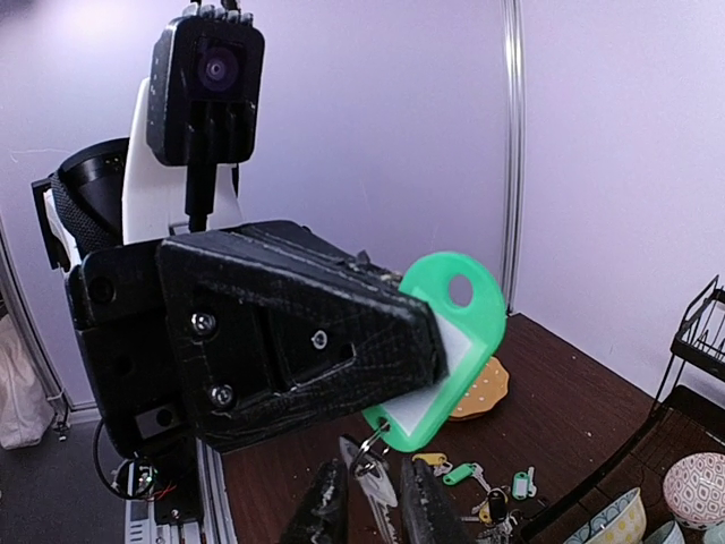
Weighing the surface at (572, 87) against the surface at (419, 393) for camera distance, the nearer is the surface at (419, 393).
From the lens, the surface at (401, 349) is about 68 mm away.
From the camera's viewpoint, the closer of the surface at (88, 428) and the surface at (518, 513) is the surface at (518, 513).
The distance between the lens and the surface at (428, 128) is 690 mm.
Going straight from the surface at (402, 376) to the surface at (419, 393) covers 8 mm.
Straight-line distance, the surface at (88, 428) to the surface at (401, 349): 743 mm.
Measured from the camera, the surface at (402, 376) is 69 mm away.
